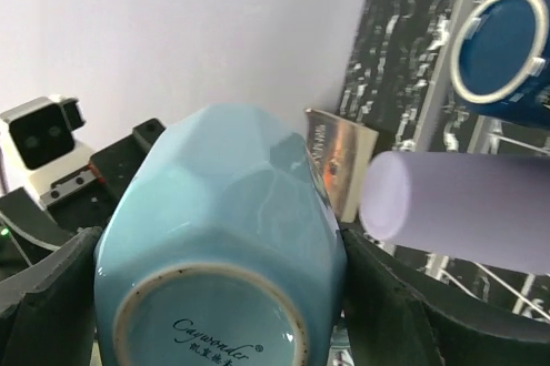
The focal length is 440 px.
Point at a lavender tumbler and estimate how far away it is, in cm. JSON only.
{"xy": [503, 212], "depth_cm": 26.9}
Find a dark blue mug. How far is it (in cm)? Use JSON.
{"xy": [512, 68], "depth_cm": 25.0}
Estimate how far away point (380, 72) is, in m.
0.649
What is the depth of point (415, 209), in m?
0.262
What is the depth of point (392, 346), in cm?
9.3
